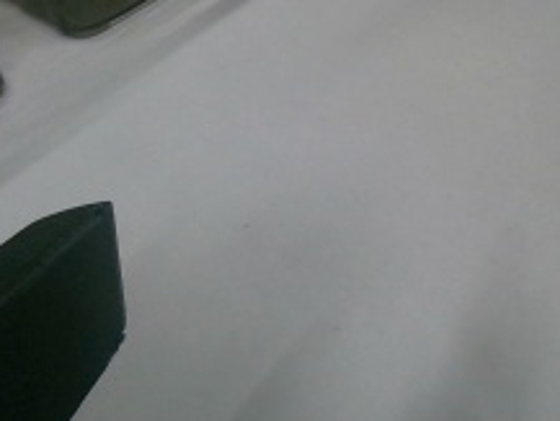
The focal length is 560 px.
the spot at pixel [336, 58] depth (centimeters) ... 21.3
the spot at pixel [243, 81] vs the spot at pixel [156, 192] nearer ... spot at pixel [156, 192]
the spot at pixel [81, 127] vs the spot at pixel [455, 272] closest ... spot at pixel [455, 272]
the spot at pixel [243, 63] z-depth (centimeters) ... 21.0
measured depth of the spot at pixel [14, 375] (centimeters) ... 6.5
